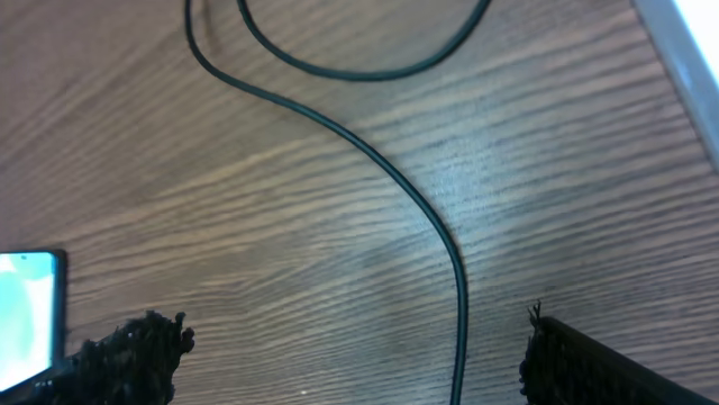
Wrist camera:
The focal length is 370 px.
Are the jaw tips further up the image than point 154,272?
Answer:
no
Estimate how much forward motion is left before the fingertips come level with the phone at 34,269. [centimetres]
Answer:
15.7 cm
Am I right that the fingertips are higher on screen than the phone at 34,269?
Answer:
no
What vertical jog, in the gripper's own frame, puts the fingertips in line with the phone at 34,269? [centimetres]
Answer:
down 9.2 cm
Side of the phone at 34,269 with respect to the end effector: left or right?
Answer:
left
